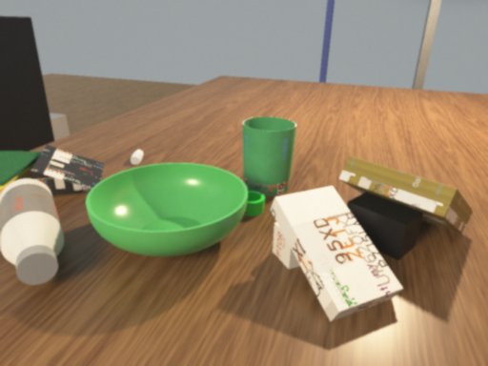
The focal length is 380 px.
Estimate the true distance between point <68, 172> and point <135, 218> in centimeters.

15.7

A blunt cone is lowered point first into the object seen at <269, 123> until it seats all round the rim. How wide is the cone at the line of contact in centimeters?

6.7

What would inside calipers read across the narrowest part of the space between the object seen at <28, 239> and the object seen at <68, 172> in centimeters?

5.5

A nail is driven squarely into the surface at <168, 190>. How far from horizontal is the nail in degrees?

43

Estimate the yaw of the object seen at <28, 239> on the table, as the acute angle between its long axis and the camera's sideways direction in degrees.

59

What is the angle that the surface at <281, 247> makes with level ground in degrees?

90

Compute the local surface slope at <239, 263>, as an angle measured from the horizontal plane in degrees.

0

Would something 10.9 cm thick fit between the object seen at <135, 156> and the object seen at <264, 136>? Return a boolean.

True

